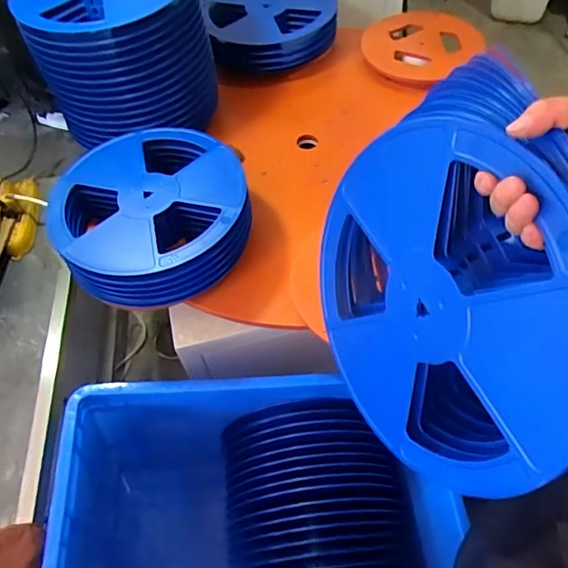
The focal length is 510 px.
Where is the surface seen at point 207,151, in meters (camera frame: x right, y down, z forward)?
(-0.135, -0.235, 0.912)

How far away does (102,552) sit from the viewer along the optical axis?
966 mm

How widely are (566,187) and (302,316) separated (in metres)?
0.493

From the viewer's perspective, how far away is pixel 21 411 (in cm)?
82.1

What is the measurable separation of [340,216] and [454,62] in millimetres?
823

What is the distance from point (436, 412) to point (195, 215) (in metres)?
0.510

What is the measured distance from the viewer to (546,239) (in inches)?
13.85

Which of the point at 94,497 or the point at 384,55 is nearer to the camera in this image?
the point at 94,497

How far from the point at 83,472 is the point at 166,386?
355mm

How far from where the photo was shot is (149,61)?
94.0 cm

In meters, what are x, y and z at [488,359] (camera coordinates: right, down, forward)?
(0.163, 0.060, 0.412)

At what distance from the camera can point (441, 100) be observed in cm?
44.5

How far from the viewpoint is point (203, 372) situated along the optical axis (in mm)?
994

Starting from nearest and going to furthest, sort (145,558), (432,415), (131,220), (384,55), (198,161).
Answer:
(432,415) → (131,220) → (198,161) → (145,558) → (384,55)

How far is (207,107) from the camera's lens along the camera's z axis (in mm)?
1103

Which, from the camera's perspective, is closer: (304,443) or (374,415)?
(374,415)

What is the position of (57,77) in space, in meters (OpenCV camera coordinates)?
(-0.409, -0.373, 0.929)

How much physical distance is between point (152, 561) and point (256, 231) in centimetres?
66.4

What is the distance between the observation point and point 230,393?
2.816ft

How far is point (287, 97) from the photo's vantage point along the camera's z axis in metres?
1.180

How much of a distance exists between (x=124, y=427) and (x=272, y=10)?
974 mm

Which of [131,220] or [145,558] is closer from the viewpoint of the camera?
[131,220]

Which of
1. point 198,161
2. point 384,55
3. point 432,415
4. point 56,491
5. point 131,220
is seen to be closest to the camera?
point 432,415
